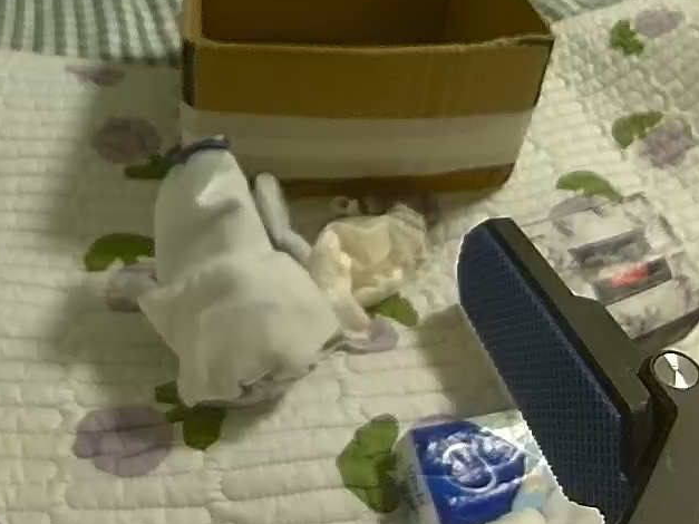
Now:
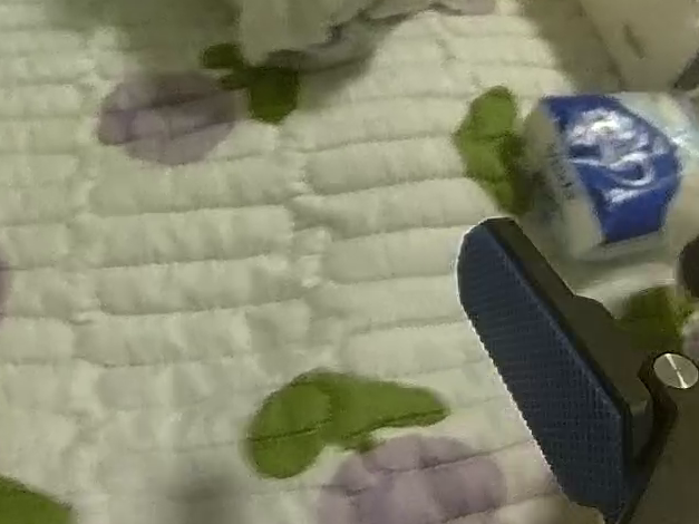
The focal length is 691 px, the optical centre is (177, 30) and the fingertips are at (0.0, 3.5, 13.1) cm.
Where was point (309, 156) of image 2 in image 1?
[224, 474]
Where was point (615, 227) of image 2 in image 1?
out of view
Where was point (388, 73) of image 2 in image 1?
[292, 410]
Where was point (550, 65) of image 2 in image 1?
[433, 389]
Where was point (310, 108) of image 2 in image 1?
[228, 439]
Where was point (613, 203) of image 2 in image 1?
[455, 507]
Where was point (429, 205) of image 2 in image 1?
[311, 510]
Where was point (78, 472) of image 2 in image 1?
out of view
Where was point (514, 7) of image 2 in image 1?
[413, 339]
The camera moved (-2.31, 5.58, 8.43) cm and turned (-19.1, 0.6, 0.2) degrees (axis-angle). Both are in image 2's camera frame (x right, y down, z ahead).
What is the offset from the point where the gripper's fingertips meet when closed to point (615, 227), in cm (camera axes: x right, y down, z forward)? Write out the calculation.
Same point in image 1: out of view, so can't triangulate
Depth by eye ≈ 16.2 cm
Right of the camera ≈ 12.5 cm
Down from the camera ≈ 5.6 cm
Offset = (right, down, depth) − fingertips = (12.5, 5.6, 16.2) − (0.0, 3.5, 13.1) = (12.5, 2.1, 3.1) cm
Between the fingers? no
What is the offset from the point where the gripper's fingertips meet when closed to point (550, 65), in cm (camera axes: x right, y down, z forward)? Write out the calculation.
Same point in image 1: (433, 389)
Lens distortion: large, but it has little effect on this depth
Without the rotation = (433, 389) rotated by (19.1, -0.6, -0.2) degrees = (400, 130)
Shift in x = 400 − 550 = -150 px
Pixels from centre = 400 − 177 = 223 px
Depth = (focal length × move right − pixels from centre × move ahead) / shift = (691 × (-2.31) − 223 × 8.43) / (-150) = (-1596.21 − 1879.89) / (-150) = -3476.1 / (-150) = 23.2 cm
Right of the camera ≈ 14.0 cm
Down from the camera ≈ 1.3 cm
Offset = (right, down, depth) − fingertips = (14.0, 1.3, 23.2) − (0.0, 3.5, 13.1) = (14.0, -2.2, 10.1) cm
Between the fingers? no
